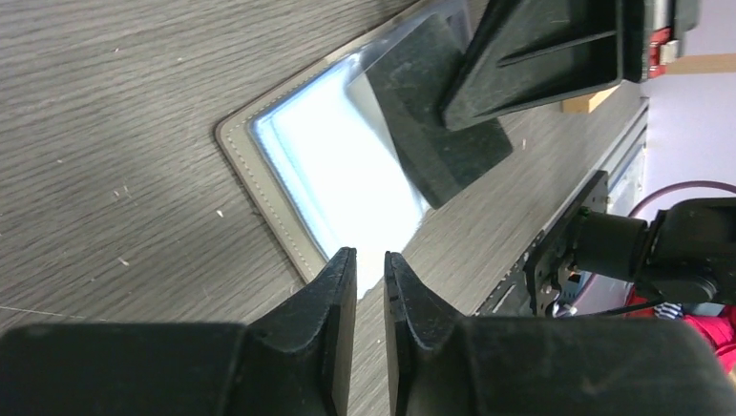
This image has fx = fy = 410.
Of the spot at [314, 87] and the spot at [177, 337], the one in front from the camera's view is the spot at [177, 337].
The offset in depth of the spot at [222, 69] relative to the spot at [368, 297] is -7.6 cm.
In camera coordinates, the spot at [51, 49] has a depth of 11.0 cm.
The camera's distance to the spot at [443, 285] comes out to 27.2 cm.
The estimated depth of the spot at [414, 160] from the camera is 20.6 cm.
